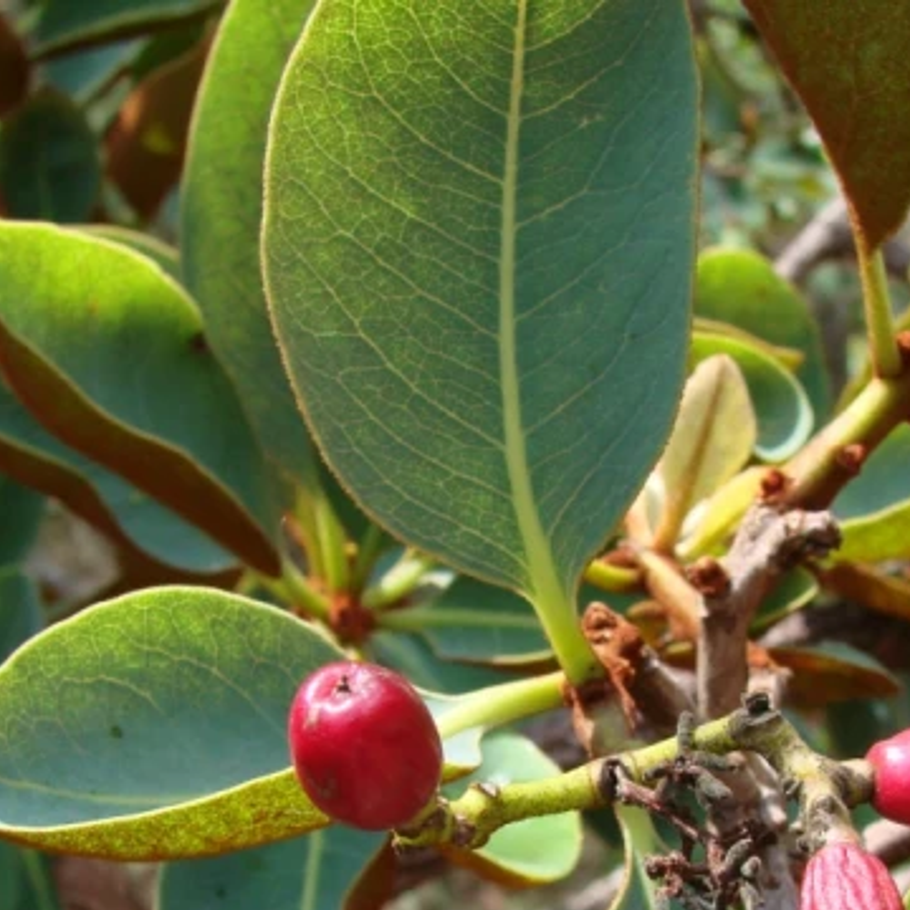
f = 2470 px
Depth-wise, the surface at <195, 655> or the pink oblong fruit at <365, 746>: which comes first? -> The pink oblong fruit at <365, 746>.
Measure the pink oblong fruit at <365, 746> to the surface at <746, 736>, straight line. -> 0.037 metres.
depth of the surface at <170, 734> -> 0.251 metres.
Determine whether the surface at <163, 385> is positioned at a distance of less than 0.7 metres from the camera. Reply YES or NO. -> YES.
